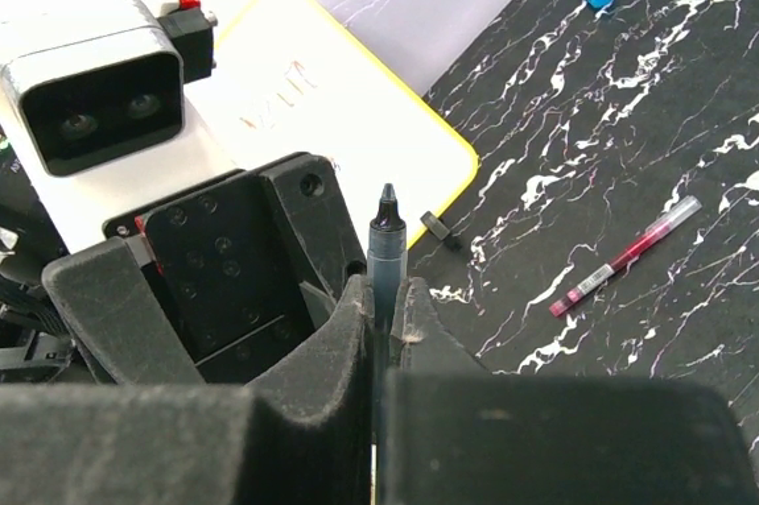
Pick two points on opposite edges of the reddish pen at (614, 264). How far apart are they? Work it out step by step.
Physical size ≈ 14.0 cm
Endpoints: (553, 313), (696, 200)
Size in the image = √((696 − 553)² + (313 − 200)²) = 182 px
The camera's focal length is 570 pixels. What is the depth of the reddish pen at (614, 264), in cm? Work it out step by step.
Depth = focal length × physical size ÷ size in the image = 570 × 14.0 ÷ 182 = 43.8 cm
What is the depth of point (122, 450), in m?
0.03
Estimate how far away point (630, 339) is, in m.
0.42
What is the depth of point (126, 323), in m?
0.15
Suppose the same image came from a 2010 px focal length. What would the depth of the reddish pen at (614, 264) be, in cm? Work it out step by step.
Depth = focal length × physical size ÷ size in the image = 2010 × 14.0 ÷ 182 = 154.6 cm
